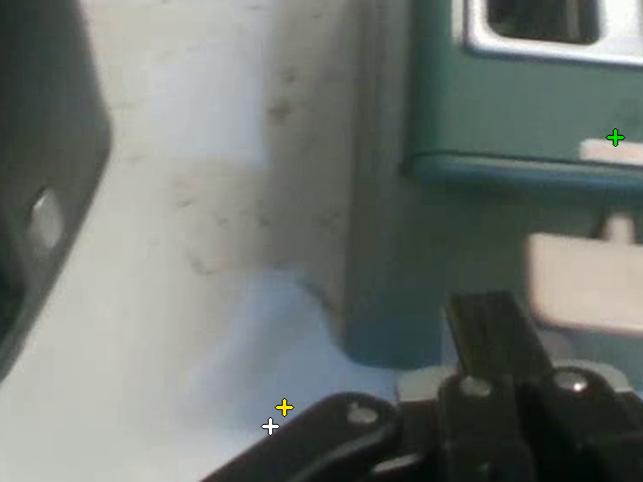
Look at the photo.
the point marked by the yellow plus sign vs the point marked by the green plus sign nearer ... the point marked by the green plus sign
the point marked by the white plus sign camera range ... 0.42 m
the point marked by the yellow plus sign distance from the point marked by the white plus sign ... 0.01 m
